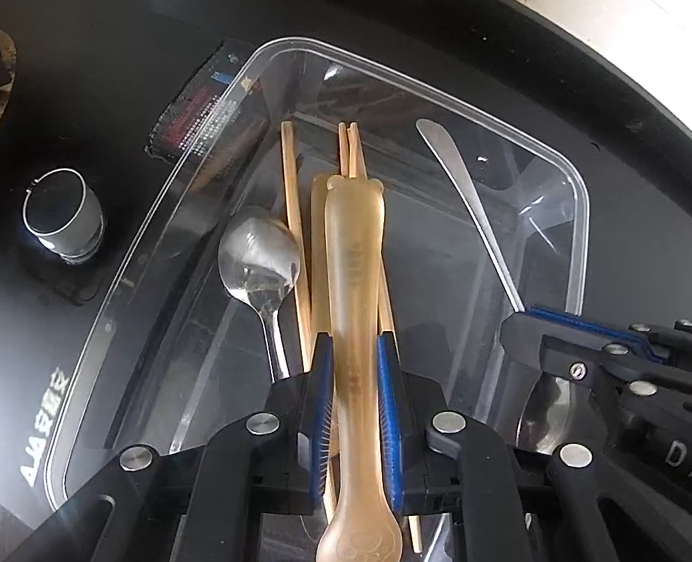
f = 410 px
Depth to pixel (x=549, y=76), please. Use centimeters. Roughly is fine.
Around 31 cm.

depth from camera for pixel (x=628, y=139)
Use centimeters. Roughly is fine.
Around 31 cm.

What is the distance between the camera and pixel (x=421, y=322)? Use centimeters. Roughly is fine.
Around 22 cm.

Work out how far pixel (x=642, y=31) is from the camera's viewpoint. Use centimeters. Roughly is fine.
Around 23 cm.

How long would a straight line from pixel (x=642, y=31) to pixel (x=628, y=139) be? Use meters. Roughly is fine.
Around 0.11 m.

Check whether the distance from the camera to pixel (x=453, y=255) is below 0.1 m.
No.

